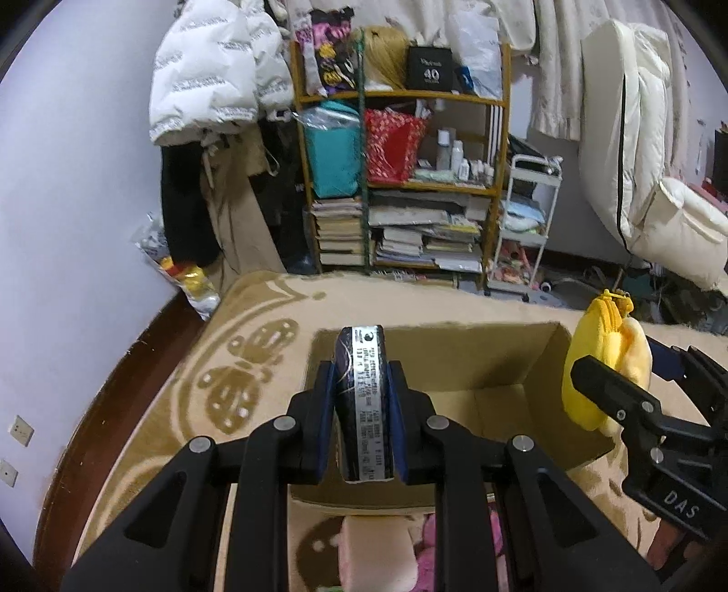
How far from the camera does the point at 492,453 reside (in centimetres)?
6.3

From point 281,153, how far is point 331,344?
3.224ft

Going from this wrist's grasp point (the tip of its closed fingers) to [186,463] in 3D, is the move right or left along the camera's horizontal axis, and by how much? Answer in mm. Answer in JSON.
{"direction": "left", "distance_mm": 43}

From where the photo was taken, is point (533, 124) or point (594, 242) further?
point (594, 242)

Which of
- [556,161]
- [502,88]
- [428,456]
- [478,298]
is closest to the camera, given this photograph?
[428,456]

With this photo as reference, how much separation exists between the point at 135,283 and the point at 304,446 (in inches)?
44.96

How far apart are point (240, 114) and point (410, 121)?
20.01 inches

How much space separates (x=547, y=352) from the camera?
0.25 metres

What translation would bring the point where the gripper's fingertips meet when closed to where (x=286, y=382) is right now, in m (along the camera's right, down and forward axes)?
(-0.091, 0.071, 0.201)

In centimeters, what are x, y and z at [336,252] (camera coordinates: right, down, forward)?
(-9.1, -17.4, 107.8)

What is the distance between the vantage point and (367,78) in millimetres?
723

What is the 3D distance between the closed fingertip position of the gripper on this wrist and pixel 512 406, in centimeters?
24.8

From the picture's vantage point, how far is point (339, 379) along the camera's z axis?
0.354 feet

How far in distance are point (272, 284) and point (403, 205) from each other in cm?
66.8

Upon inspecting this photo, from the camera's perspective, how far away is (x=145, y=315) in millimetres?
908

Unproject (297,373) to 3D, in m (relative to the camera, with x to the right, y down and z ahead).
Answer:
(-0.079, 0.097, 0.342)

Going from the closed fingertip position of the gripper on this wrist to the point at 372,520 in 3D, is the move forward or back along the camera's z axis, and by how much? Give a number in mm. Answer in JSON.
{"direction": "forward", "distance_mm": 48}

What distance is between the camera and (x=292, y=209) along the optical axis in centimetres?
105.2

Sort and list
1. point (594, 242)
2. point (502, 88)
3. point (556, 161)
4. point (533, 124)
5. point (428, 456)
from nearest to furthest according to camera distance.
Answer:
point (428, 456), point (502, 88), point (556, 161), point (533, 124), point (594, 242)

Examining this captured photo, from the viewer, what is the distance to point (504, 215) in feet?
2.84

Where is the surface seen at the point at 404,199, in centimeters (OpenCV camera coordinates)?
(16.6, -36.4, 99.5)

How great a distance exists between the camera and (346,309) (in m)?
0.44

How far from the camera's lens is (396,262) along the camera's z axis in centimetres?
108.2

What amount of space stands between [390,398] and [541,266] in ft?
4.65

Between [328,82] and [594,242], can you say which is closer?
[328,82]

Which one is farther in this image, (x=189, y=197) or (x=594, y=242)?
(x=594, y=242)

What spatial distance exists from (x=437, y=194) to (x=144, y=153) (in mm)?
1132
